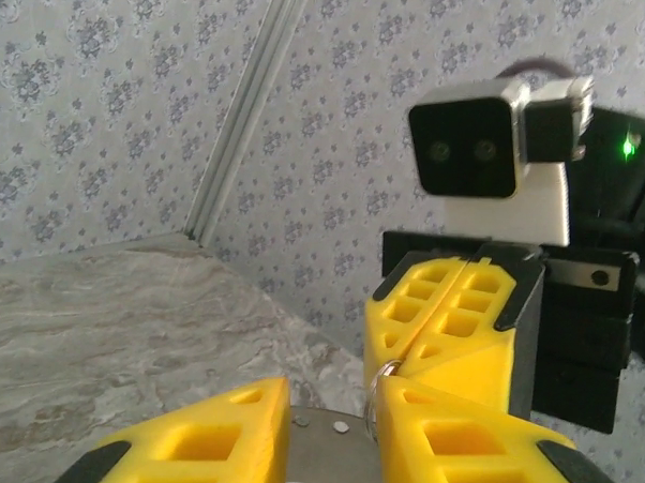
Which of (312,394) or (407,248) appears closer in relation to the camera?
(407,248)

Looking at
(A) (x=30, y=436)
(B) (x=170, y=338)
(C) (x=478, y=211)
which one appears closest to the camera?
(C) (x=478, y=211)

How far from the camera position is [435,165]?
0.571 ft

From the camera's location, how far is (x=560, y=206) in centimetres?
16.8

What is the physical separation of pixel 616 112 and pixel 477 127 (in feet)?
0.313

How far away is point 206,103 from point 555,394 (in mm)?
697

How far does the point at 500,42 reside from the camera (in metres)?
0.624

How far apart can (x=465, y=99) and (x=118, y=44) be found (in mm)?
527

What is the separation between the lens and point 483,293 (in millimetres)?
140

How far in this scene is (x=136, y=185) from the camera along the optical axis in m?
0.684

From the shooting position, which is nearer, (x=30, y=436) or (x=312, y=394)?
(x=30, y=436)

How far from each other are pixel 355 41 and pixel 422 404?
733 mm

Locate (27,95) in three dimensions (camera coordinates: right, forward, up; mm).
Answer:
(-331, 469, 163)

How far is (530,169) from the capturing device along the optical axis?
0.544 ft

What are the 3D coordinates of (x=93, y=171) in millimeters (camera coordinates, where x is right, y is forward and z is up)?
(-327, 599, 100)

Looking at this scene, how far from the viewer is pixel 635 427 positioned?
616 mm

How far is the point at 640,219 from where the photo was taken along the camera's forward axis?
21.8cm
